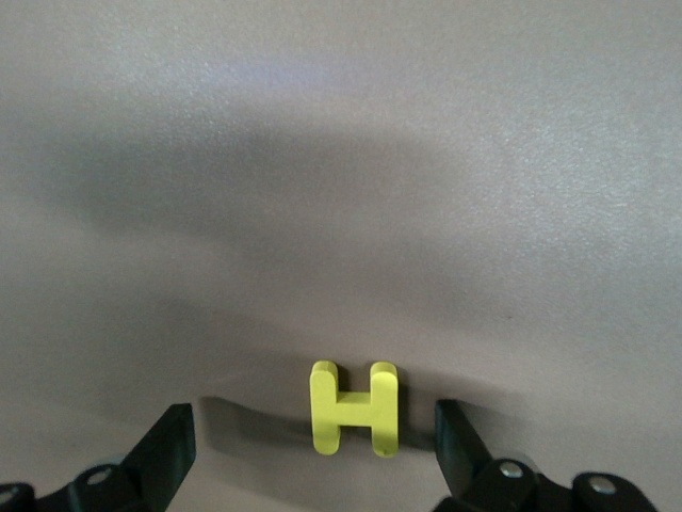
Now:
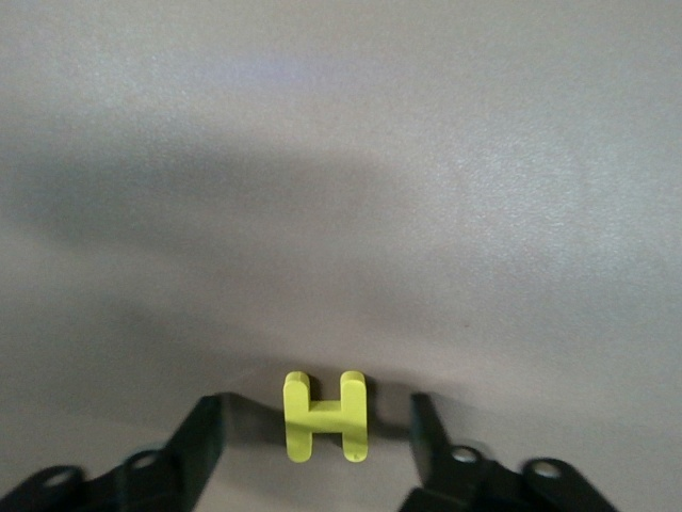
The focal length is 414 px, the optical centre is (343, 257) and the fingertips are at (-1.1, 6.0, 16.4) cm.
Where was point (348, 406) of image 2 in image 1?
[378, 400]
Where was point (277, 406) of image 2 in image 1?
[303, 396]
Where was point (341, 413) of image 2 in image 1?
[370, 406]
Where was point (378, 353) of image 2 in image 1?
[412, 344]
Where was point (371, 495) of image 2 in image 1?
[402, 492]
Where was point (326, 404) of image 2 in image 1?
[355, 396]
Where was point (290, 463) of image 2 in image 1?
[314, 457]
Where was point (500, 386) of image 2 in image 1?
[547, 386]
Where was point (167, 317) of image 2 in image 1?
[191, 301]
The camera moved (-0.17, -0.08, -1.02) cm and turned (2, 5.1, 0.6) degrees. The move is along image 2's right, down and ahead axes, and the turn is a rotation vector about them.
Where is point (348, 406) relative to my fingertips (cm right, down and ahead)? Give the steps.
In image 1: (378, 400)
Lens distortion: small, but the parallax is too slight for a reliable depth
Estimated depth ≈ 14.5 cm
Right of the camera = (x - centre x) * depth / focal length = (348 - 343) * 14.5 / 414 = 0.2 cm
Down from the camera = (y - centre y) * depth / focal length = (406 - 257) * 14.5 / 414 = 5.2 cm
Offset = (right, down, depth) - fingertips = (0.2, 5.2, 14.5) - (-1.1, 6.0, 16.4) = (1.3, -0.8, -1.9) cm
Between the fingers? yes
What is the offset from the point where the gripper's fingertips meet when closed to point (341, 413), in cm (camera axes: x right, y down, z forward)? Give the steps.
In image 1: (370, 406)
Lens distortion: small
With the camera's turn undone = (370, 406) rotated by (-2, -5.1, -0.6) degrees = (335, 422)
Disparity in y = 422 - 413 = 9 px, too small to triangulate
Estimated depth ≈ 14.5 cm
Right of the camera = (x - centre x) * depth / focal length = (341 - 343) * 14.5 / 414 = -0.1 cm
Down from the camera = (y - centre y) * depth / focal length = (413 - 257) * 14.5 / 414 = 5.5 cm
Offset = (right, down, depth) - fingertips = (-0.1, 5.5, 14.5) - (-1.1, 6.0, 16.4) = (1.0, -0.5, -1.9) cm
Between the fingers? yes
